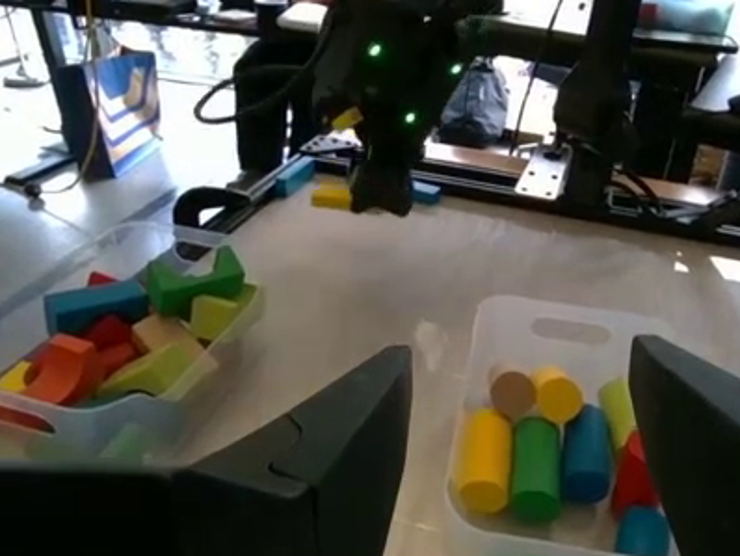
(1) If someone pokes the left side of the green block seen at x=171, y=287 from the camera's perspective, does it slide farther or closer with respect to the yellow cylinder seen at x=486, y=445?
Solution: closer
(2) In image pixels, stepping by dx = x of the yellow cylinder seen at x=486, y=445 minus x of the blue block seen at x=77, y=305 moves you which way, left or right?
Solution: right
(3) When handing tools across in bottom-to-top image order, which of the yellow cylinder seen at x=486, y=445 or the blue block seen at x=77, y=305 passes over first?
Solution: the yellow cylinder
